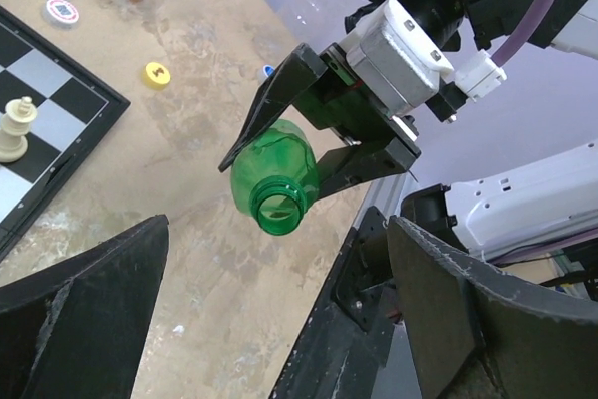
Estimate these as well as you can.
Question: How far must I push the gripper forward so the fingertips line up with the white cap at (61, 13)? (in cm)
Answer: about 27.9 centimeters

Question: can u tell if the chessboard at (16, 65) is left or right of gripper
Answer: left

Question: Find: distance between gripper tips and the green bottle at (274, 173). (in cm)
Answer: about 8.5 centimeters

Question: Relative to where the hand is now, is the white cap at (61, 13) left or right?
Answer: left

Question: How far the fingers are from the yellow cap at (156, 77)? (in cm)
Answer: about 33.6 centimeters

